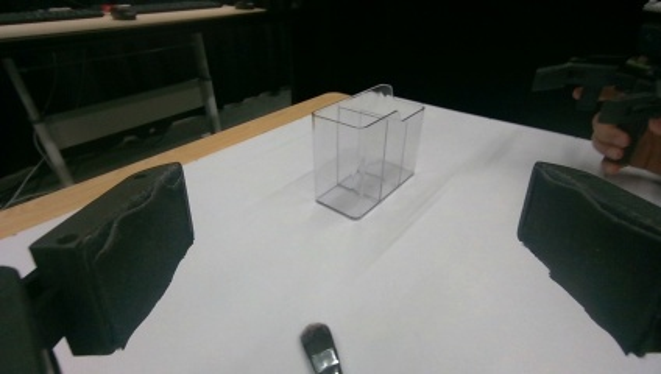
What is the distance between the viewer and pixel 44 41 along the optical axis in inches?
34.27

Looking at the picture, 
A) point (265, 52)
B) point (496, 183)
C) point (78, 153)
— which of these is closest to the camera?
point (496, 183)

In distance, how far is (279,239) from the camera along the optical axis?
0.327m

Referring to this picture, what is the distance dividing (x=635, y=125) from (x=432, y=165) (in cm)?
20.9

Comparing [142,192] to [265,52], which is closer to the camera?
[142,192]

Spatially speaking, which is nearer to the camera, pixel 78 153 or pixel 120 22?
pixel 120 22

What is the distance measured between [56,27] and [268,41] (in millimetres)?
1772

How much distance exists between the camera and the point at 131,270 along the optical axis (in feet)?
0.205

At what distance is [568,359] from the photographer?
22.5 cm

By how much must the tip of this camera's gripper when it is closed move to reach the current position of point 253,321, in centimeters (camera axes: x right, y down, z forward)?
(-6.7, 9.8, 13.8)

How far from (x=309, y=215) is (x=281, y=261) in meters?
0.070

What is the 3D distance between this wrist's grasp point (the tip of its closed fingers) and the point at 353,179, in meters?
0.224

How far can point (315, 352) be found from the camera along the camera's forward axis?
223 millimetres

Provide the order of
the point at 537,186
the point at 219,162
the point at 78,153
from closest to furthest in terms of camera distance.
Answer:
the point at 537,186 → the point at 219,162 → the point at 78,153

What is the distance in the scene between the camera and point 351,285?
0.912 ft

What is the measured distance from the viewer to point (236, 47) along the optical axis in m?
2.419

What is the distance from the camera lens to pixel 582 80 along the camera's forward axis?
373 mm

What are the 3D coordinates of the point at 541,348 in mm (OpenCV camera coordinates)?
(146, 111, 232)

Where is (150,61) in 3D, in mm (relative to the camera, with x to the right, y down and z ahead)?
(-952, -665, 1775)

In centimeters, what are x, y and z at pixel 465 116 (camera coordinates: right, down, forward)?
(23.8, -12.6, 59.7)

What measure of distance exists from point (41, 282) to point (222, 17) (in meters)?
1.464

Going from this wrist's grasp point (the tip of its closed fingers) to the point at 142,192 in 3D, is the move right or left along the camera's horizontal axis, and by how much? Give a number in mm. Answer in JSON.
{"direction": "left", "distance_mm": 47}

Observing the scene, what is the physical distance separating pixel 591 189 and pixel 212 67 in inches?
100.81

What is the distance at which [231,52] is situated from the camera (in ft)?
7.876

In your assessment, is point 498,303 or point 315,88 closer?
point 498,303

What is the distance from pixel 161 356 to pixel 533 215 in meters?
0.245

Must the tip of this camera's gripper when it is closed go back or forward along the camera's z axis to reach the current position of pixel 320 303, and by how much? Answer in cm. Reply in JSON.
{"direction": "forward", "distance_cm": 15.3}
